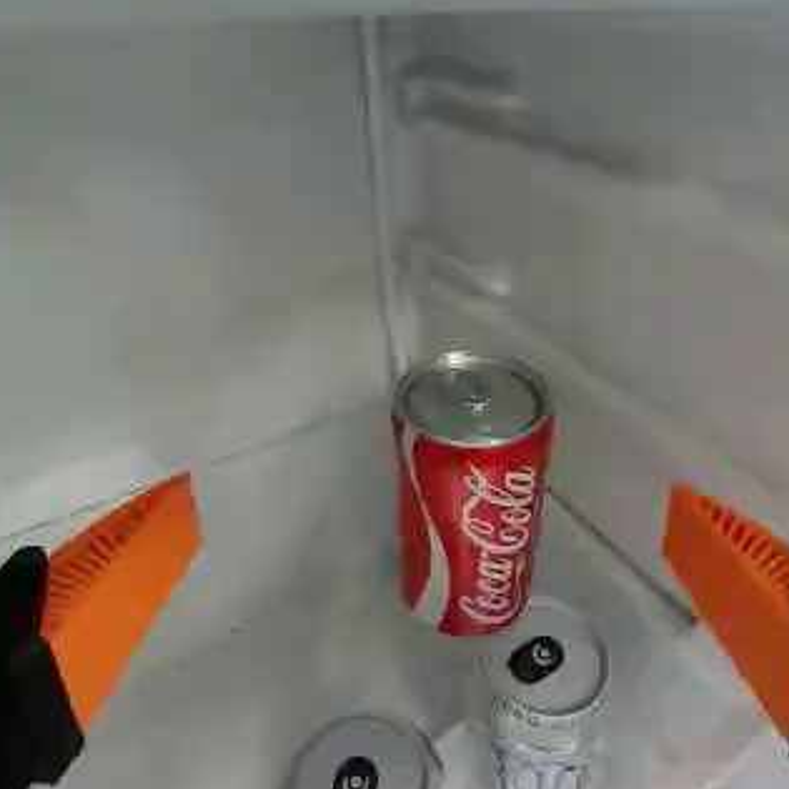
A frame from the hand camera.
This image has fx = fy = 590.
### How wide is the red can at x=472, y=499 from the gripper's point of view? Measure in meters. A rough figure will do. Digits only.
0.05

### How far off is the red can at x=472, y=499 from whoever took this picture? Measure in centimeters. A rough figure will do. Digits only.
20

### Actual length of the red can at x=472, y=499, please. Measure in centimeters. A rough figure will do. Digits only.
11

